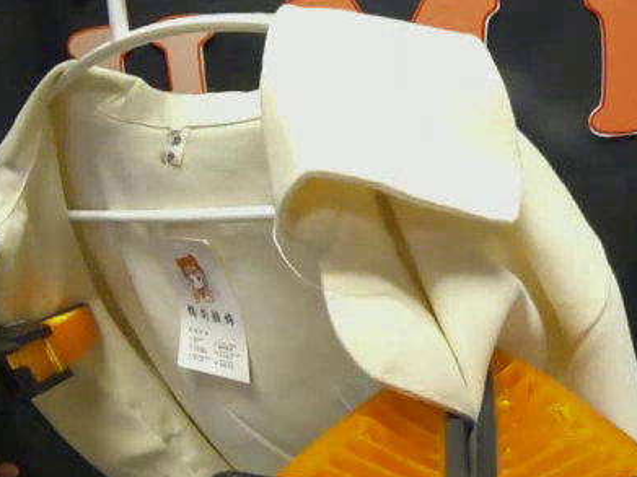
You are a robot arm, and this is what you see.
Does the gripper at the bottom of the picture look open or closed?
Closed, pinching the fabric
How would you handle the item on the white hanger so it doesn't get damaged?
Hold the fabric gently and avoid tugging so it doesn't stretch or slip off.
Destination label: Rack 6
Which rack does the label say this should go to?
Rack 6
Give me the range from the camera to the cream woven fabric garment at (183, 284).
From the lens, the cream woven fabric garment at (183, 284) is about 0.284 m away.
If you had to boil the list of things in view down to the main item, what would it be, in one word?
Jacket
